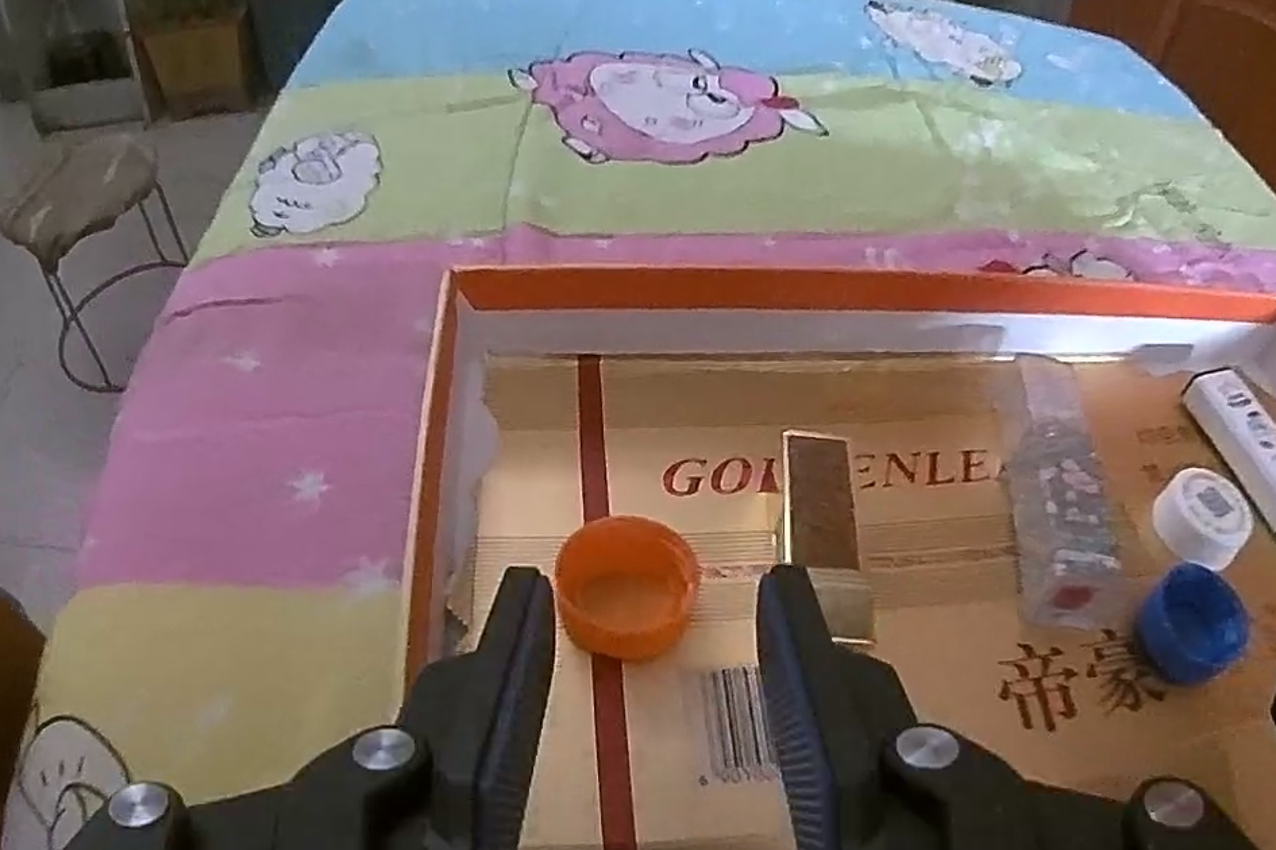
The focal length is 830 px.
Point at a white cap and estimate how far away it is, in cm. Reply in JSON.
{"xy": [1206, 520], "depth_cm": 19.2}
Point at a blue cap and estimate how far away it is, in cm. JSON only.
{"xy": [1191, 629], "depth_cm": 17.2}
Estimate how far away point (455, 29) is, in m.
0.394
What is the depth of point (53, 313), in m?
1.110
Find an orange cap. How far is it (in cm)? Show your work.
Pixel: (628, 575)
Opposite edges: (625, 517), (625, 660)
Size in the image = 660 - 517 = 143 px
Real size ≈ 3.1 cm
Distance from the camera = focal length · real size / size in the image = 830 · 3.1 / 143 = 18.0 cm
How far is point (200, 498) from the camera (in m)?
0.187
